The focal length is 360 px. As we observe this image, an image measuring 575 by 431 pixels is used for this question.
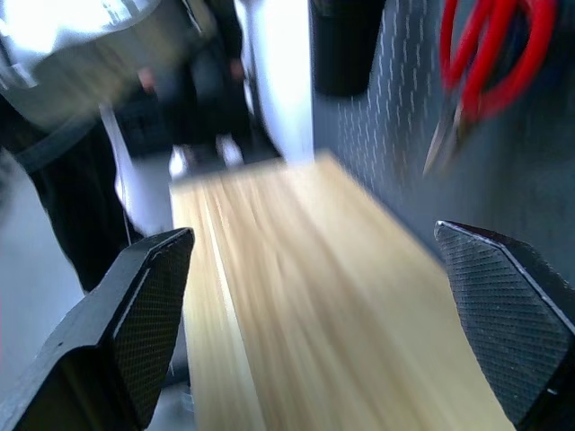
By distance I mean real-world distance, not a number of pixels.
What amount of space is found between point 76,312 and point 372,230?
0.431 m

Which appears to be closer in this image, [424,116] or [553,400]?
[553,400]

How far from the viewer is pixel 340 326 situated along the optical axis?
0.347 m

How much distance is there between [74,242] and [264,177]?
23.51 inches

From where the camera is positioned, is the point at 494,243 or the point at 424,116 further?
the point at 424,116

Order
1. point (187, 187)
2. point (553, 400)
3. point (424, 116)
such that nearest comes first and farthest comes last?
point (553, 400)
point (424, 116)
point (187, 187)

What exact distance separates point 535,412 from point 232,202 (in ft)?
1.710

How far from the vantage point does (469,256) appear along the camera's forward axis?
0.087 meters

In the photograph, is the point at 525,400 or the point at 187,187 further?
the point at 187,187

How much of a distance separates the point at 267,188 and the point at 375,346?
33.6cm

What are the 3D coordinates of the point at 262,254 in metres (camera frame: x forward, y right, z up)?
(0.449, -0.026, -0.052)

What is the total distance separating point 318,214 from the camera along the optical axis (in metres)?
0.512

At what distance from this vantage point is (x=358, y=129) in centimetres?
57.5

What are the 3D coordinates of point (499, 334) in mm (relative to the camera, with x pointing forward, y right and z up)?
(75, 47, -26)

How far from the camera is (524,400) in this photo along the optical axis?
0.218ft

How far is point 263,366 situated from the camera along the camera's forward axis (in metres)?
0.321

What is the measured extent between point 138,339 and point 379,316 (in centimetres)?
32.2

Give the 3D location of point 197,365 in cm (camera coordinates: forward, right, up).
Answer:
(32.9, -8.2, -14.3)

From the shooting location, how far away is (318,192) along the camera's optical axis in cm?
56.0

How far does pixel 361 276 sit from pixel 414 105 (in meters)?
0.208

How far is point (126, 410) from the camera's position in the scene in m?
0.065

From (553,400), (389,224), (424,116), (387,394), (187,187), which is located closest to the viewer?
(553,400)

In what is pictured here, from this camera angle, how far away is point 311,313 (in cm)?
36.4
